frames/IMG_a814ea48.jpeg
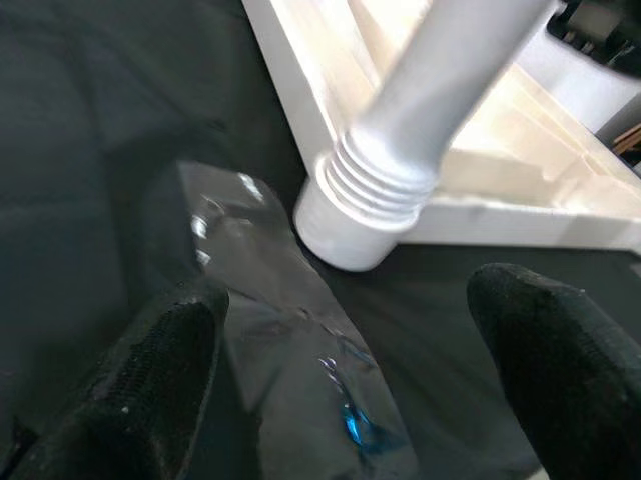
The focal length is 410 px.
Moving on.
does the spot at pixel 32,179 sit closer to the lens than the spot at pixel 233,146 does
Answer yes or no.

yes

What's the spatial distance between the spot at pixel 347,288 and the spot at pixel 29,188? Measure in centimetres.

They're about 15.4 centimeters apart.

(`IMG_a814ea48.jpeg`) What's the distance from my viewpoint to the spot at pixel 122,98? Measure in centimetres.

About 23.8 centimeters from the camera.

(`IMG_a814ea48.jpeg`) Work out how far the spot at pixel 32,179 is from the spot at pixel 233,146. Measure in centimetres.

approx 10.6 centimeters

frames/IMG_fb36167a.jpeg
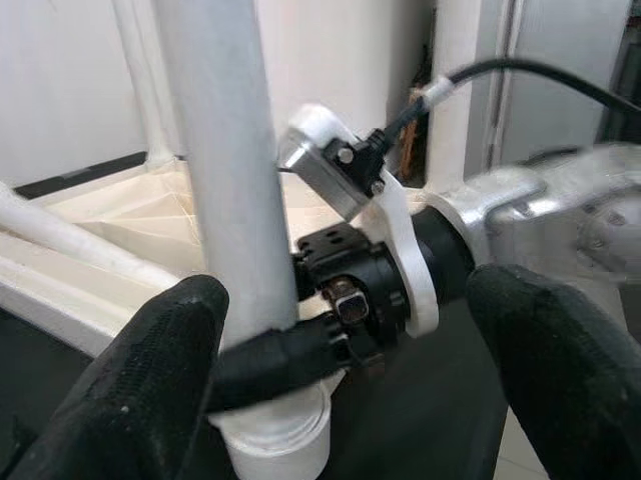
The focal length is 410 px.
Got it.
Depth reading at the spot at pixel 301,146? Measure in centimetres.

Maybe 15.7 centimeters.

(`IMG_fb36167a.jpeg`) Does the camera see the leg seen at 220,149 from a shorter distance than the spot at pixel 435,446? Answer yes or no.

yes

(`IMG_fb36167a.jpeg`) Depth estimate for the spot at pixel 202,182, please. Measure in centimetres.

Estimated at 15.7 centimeters.

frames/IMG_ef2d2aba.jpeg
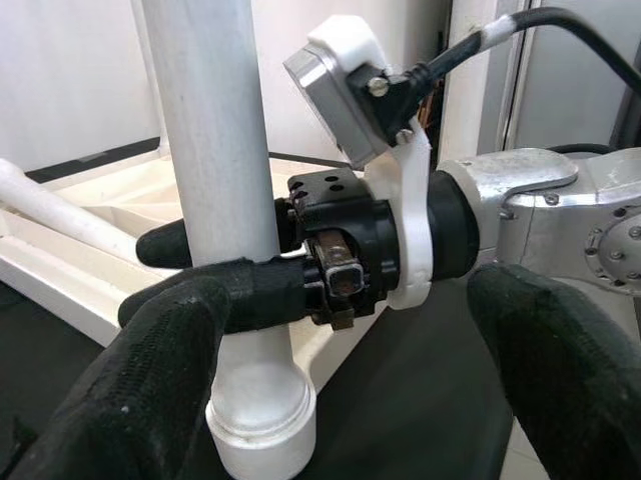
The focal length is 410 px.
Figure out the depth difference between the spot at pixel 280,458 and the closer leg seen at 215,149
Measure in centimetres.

5.9 centimeters, approximately.

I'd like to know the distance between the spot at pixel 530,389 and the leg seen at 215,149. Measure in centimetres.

Estimated: 11.7 centimeters.

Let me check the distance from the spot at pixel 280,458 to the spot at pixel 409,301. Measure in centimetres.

~10.5 centimeters

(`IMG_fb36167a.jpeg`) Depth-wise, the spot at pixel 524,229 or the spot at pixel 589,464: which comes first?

The nearer one is the spot at pixel 589,464.

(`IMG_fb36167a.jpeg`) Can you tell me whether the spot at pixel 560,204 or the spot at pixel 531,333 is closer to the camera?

The spot at pixel 531,333 sits closer.

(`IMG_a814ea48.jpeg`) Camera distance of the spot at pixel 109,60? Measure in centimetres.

Roughly 25.5 centimeters.

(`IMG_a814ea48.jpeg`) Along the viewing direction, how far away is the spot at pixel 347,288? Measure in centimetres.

Looks like 21.5 centimeters.

